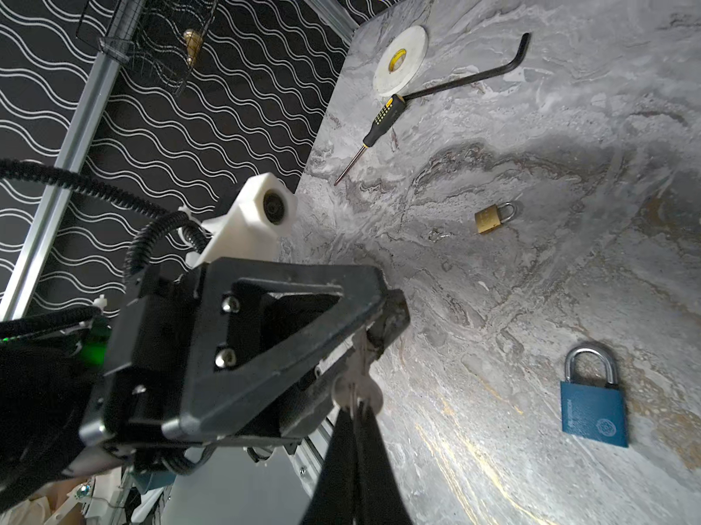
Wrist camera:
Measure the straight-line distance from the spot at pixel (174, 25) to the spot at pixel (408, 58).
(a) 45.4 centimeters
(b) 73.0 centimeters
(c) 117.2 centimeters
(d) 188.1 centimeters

(a)

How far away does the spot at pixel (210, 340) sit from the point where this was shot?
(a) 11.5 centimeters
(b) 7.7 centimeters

(a)

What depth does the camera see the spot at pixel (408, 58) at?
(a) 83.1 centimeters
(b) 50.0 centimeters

(b)

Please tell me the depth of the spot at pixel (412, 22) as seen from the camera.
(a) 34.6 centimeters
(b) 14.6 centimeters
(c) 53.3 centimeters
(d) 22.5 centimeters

(c)

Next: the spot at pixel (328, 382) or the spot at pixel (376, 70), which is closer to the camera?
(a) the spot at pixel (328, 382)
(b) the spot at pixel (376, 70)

(a)

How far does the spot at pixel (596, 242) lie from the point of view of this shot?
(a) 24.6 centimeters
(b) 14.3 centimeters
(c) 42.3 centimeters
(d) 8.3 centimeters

(a)

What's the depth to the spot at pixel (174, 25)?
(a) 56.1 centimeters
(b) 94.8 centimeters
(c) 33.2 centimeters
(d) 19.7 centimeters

(a)

